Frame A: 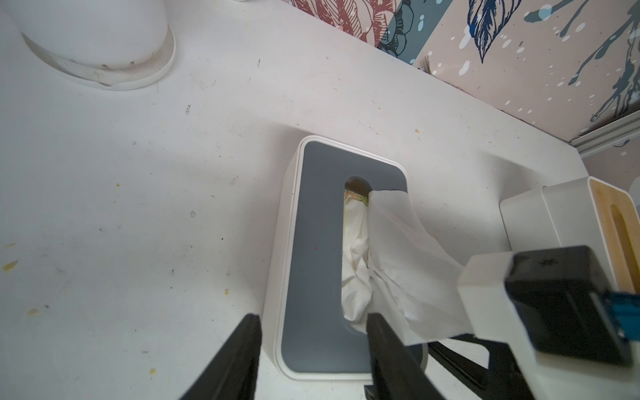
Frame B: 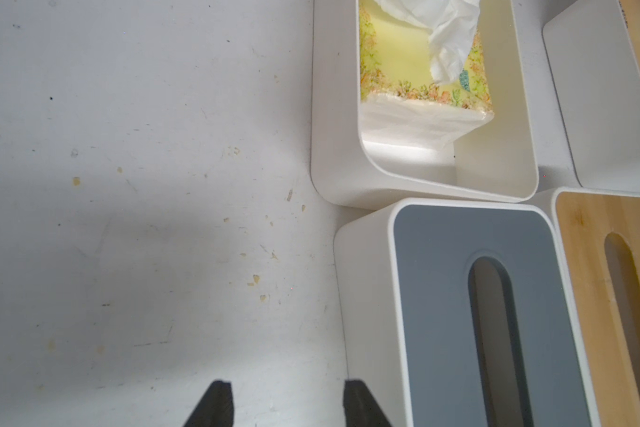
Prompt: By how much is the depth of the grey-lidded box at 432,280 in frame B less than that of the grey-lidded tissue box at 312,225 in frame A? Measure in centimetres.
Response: 3.0 cm.

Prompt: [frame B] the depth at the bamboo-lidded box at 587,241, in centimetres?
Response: 19.8 cm.

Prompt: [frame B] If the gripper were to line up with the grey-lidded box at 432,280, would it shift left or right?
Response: Right.

